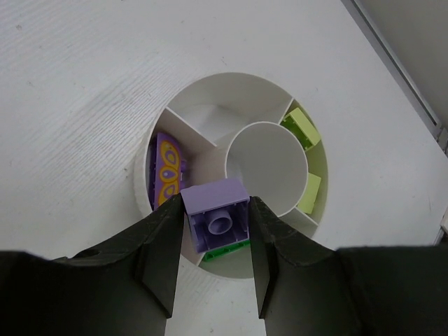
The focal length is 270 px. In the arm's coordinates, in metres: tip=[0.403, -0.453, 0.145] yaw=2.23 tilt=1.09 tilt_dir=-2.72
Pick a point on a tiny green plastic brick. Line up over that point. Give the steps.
Tiny green plastic brick: at (313, 178)
Where the gripper would land: (215, 201)
Gap right in the picture: about 0.098 m
Gap up in the picture: about 0.020 m
Picture right, in the arm's axes = (cos(yaw), sin(yaw)) = (cos(2.23), sin(2.23)) = (-0.612, 0.790)
Picture up, in the arm's axes = (-sin(yaw), cos(yaw)) = (-0.790, -0.612)
Move = gap right * picture right + gap up * picture up = 0.098 * (-0.612, 0.790) + 0.020 * (-0.790, -0.612) = (-0.076, 0.065) m
Target = tip + move = (0.403, -0.453) + (-0.076, 0.065) = (0.327, -0.388) m
Length of the move = sqrt((-0.076)^2 + 0.065^2) = 0.100 m
Lined up before moving (within 0.02 m)? 0.100 >= 0.02, so no
